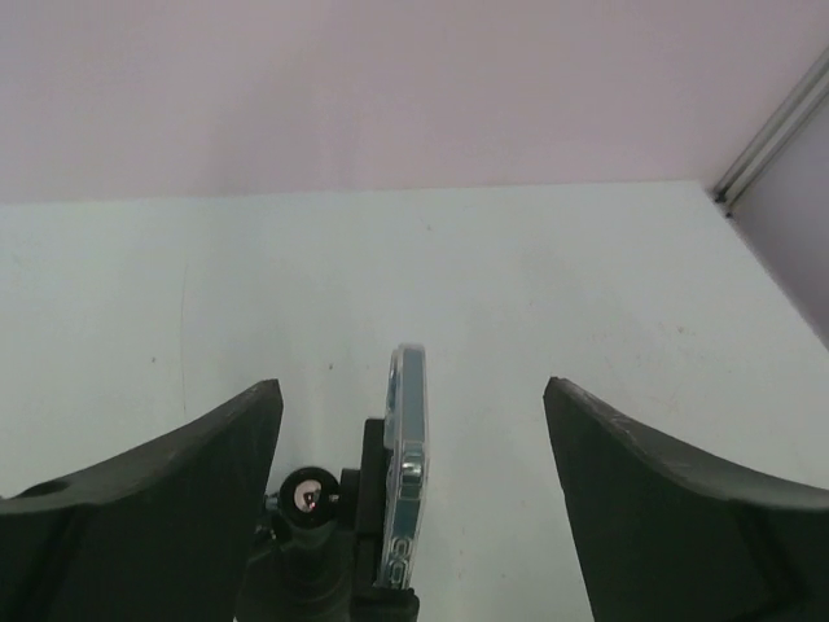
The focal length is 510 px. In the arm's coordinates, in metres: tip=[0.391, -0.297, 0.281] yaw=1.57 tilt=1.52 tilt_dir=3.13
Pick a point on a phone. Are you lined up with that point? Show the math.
Phone: at (407, 411)
Spot straight below the gripper: (401, 413)
Error right in the picture ≈ 0.002 m
Error up in the picture ≈ 0.001 m
Picture right, in the arm's axes = (cos(yaw), sin(yaw)) = (cos(1.57), sin(1.57)) = (0.001, 1.000)
Picture up, in the arm's axes = (-sin(yaw), cos(yaw)) = (-1.000, 0.001)
Move = error right * picture right + error up * picture up = 0.002 * (0.001, 1.000) + 0.001 * (-1.000, 0.001) = (-0.001, 0.002) m
Target = tip + move = (0.391, -0.297) + (-0.001, 0.002) = (0.390, -0.295) m
Length of the move = sqrt((-0.001)^2 + 0.002^2) = 0.002 m
Lined up (within 0.02 m)? 0.002 < 0.02, so yes
